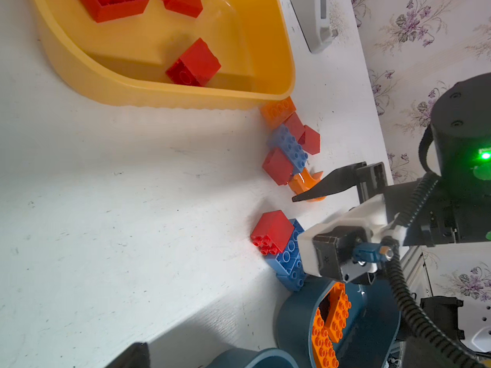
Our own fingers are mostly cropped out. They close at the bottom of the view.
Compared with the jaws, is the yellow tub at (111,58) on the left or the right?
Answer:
Left
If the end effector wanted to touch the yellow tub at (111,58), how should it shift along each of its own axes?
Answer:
Left 0.146 m; up 0.092 m; forward 0.203 m
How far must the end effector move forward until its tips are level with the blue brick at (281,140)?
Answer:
Around 0.295 m
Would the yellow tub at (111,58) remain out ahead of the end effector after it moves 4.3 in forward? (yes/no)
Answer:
Yes
